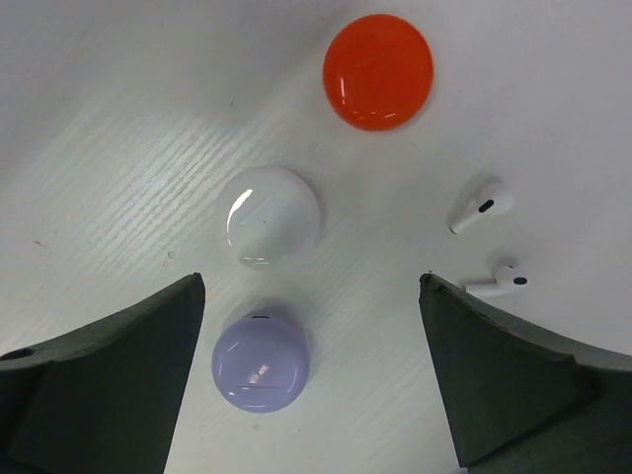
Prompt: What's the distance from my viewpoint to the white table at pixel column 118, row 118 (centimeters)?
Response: 18 centimeters, roughly.

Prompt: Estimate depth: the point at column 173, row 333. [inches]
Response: 5 inches or so.

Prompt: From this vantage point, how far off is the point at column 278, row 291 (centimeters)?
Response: It's 20 centimeters away.

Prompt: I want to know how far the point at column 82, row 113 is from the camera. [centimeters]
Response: 18 centimeters.

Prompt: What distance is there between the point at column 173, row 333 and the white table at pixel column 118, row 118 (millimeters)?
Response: They're about 122 millimeters apart.

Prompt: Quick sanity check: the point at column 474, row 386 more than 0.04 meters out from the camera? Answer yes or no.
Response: Yes

